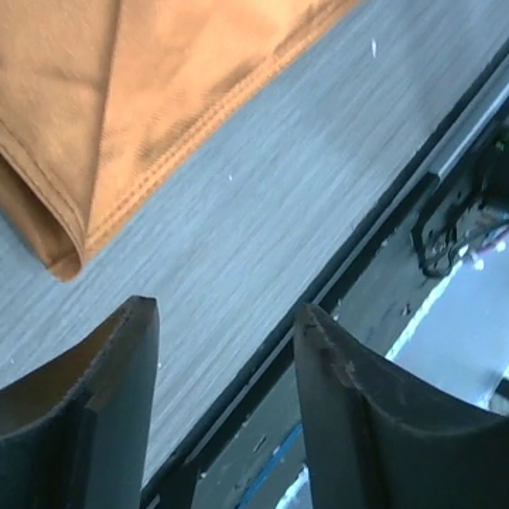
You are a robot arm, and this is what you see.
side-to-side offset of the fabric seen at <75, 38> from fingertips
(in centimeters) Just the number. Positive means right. -4.6
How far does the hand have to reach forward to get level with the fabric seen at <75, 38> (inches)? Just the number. 3.0
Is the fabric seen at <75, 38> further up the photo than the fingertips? yes
